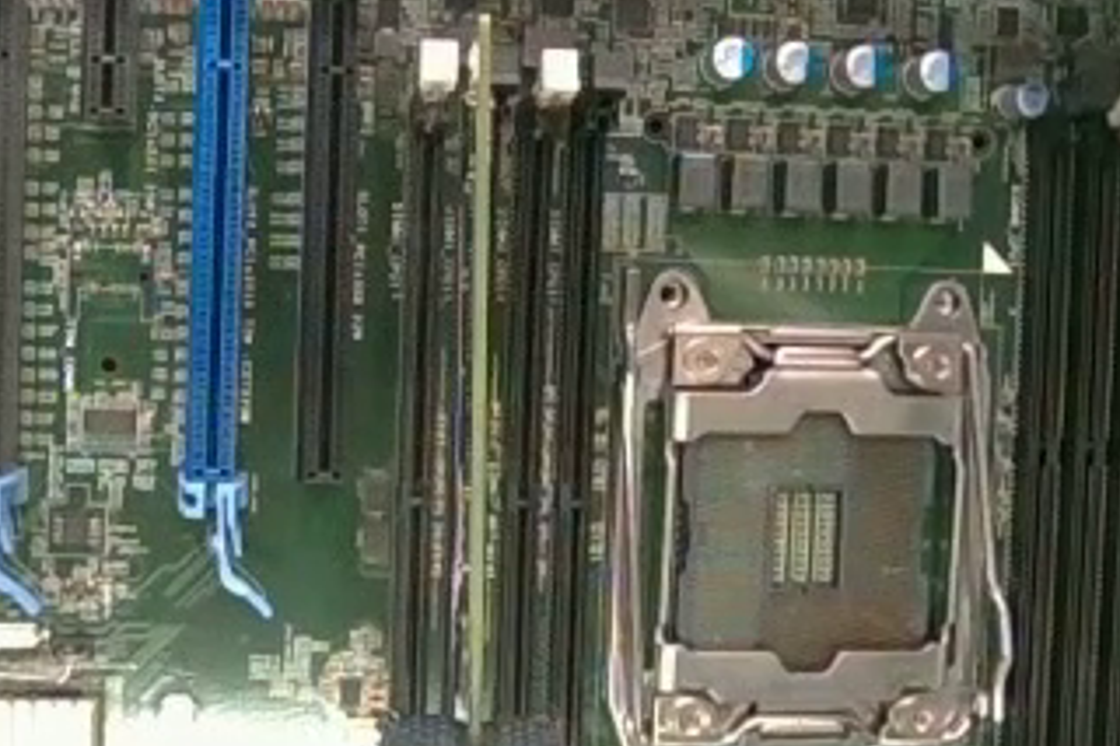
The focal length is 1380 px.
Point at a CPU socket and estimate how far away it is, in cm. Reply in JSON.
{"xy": [810, 597], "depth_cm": 27.2}
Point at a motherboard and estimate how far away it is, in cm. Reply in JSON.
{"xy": [264, 271], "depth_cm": 26.1}
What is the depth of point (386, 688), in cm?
26.6
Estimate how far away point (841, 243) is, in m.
0.273
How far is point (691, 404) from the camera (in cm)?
26.5
